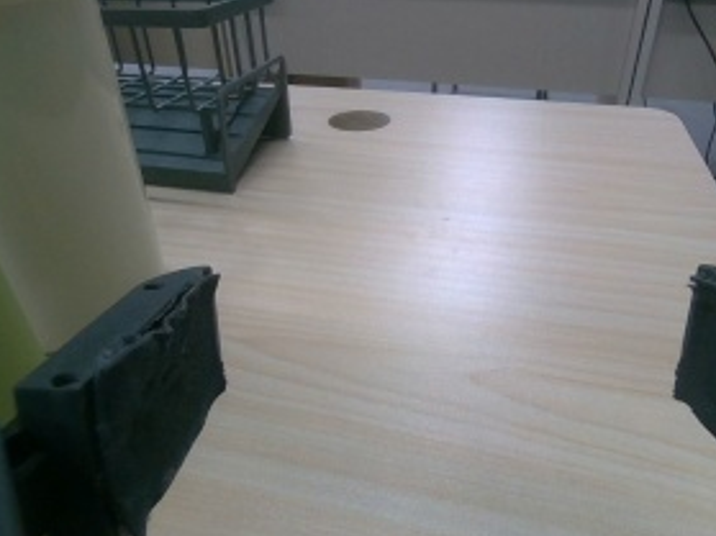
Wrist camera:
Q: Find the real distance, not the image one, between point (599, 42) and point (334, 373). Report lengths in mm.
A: 1505
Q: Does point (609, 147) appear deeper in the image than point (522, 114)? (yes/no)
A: no
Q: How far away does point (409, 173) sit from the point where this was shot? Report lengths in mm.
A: 363
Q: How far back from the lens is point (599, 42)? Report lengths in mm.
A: 1414
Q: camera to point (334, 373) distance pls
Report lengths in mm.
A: 214
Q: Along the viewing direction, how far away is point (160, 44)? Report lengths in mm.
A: 1778
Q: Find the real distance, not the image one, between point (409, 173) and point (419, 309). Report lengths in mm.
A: 143
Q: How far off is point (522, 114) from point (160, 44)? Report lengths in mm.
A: 1634
